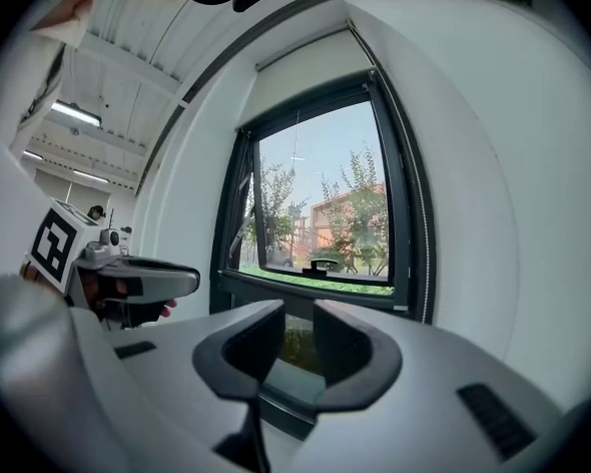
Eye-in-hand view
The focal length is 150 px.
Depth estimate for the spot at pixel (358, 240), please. 0.564 m
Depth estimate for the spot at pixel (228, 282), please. 0.614 m
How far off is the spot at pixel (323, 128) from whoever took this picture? 0.591 m
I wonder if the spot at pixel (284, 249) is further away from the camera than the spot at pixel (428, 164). Yes
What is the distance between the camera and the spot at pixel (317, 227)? 0.654 m
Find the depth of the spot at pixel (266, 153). 0.775 m
